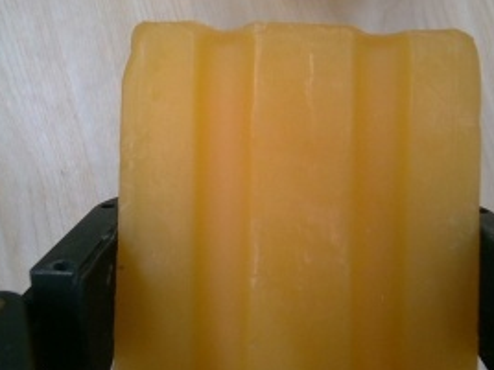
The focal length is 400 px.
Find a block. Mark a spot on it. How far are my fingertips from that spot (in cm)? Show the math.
Where the fingertips would meet: at (278, 210), depth: about 11.2 cm
Block: at (299, 216), depth: about 7.2 cm
Forward = object depth - fingertip depth = 7.2 - 11.2 = -4.0 cm
Right of the fingertips: about 0.1 cm
Down from the fingertips: about -0.1 cm
Total distance = sqrt(forward^2 + right^2 + down^2) = sqrt((-4.0)^2 + 0.1^2 + (-0.1)^2) = 4.0 cm
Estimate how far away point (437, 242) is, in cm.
7.4
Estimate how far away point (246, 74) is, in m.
0.07
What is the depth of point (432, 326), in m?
0.07
